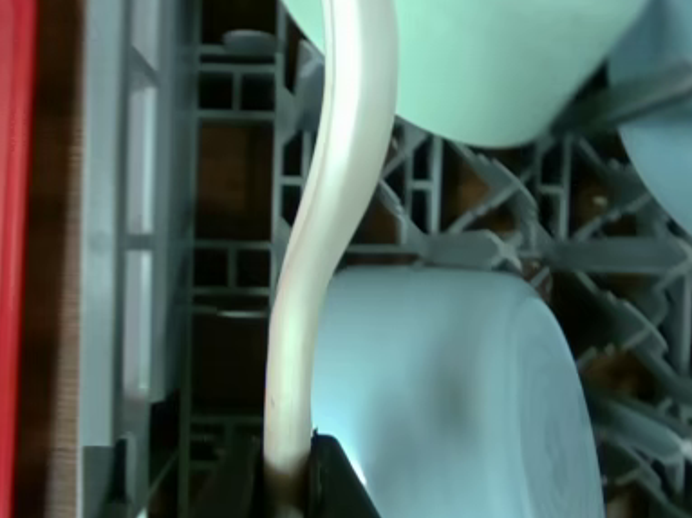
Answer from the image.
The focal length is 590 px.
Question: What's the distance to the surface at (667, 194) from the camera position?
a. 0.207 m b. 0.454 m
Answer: a.

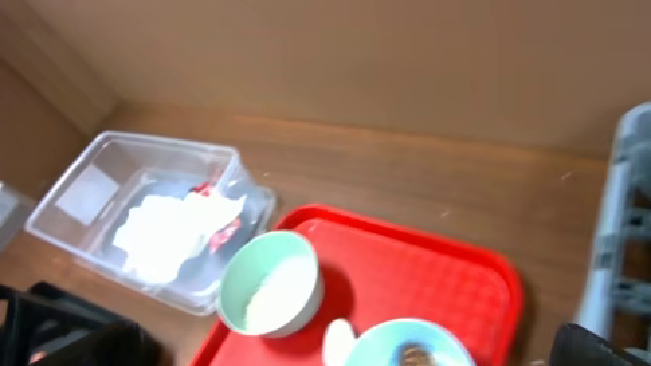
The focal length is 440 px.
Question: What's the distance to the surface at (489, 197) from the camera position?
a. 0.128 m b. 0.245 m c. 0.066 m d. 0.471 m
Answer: d.

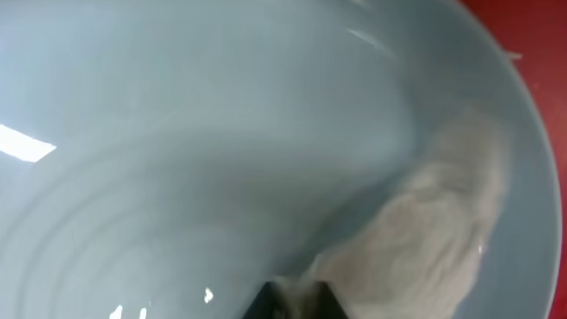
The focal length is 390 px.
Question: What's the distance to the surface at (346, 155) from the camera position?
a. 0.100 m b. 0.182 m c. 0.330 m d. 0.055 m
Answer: a.

